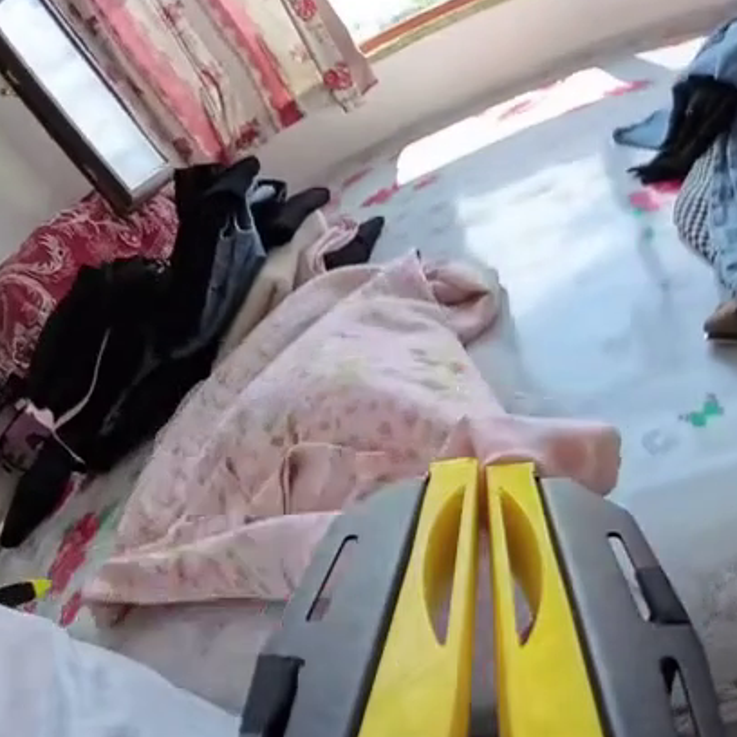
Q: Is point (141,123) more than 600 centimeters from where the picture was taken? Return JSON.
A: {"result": false}
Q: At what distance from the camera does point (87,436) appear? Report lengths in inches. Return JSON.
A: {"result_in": 53.3}
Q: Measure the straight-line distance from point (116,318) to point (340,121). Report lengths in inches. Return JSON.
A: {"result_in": 67.7}
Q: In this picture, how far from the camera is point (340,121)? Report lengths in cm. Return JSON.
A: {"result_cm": 250.0}
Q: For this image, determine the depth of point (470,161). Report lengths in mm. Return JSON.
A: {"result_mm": 1619}
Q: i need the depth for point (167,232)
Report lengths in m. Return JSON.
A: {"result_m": 2.468}
